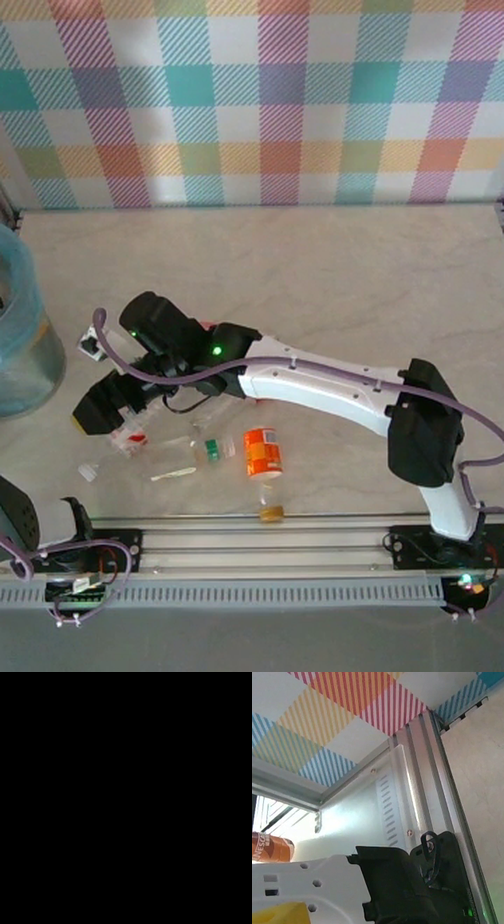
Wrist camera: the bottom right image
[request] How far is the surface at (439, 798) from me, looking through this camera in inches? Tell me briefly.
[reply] The distance between the lens and the surface at (439, 798) is 16.2 in.
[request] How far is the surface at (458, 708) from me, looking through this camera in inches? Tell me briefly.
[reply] The distance between the lens and the surface at (458, 708) is 19.5 in.
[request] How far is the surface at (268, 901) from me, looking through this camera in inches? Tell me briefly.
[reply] The distance between the lens and the surface at (268, 901) is 7.7 in.
